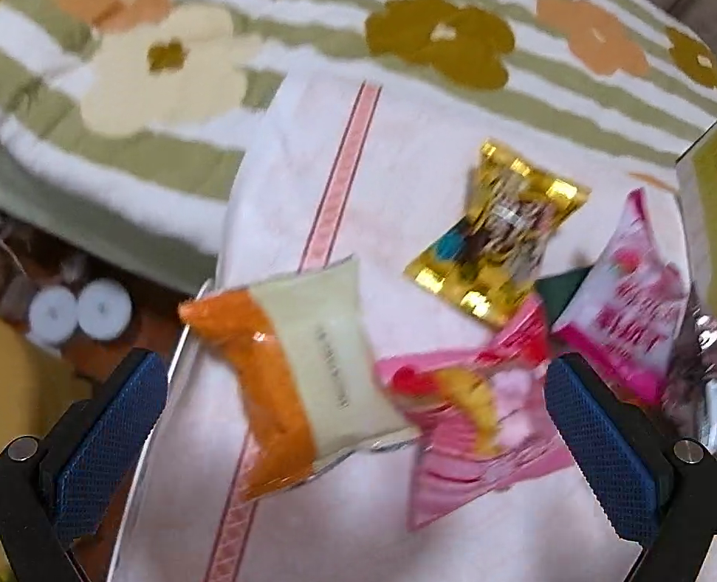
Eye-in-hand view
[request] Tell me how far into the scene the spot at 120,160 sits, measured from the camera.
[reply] Roughly 52.6 cm
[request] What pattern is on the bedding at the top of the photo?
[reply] Green and white stripes with large flowers
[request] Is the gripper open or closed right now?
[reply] The gripper is open, with its two jaws spread wide apart.
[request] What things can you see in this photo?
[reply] I can see several colorful snack packets on a whitish cloth, a flowered striped blanket, two round white objects on the left, and the gripper's two jaws.
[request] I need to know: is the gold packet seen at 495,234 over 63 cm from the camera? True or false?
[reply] False
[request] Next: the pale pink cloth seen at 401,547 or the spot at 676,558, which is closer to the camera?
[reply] The spot at 676,558
